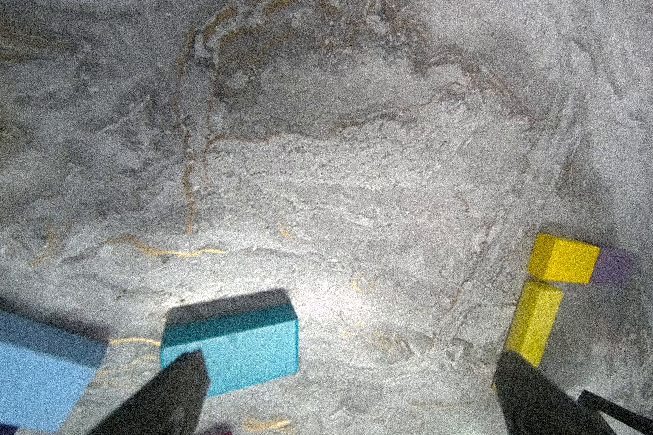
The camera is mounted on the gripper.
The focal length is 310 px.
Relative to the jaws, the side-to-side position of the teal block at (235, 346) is 53 mm to the left.
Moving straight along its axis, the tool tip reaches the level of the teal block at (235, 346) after 35 mm.
